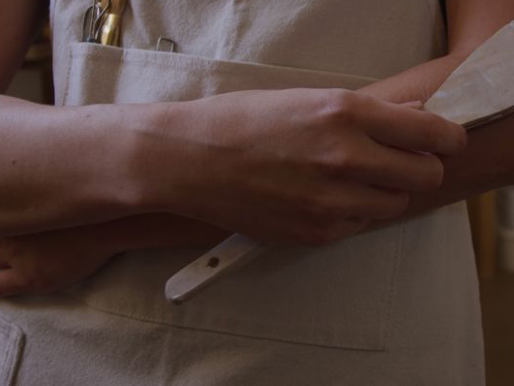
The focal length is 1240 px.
Along the viewing direction, how far away is the apron pocket seen at (277, 275)?
a) 0.158 meters
b) 0.275 meters
c) 0.829 meters
d) 0.477 meters
=> c)
Q: distance between the spot at (189, 77) and the apron pocket seen at (277, 275)?
a) 0.074 meters
b) 0.284 meters
c) 0.038 meters
d) 0.145 meters
=> d)
How far away from the viewer does the spot at (402, 11) sit?
a) 0.838 meters
b) 0.464 meters
=> a)
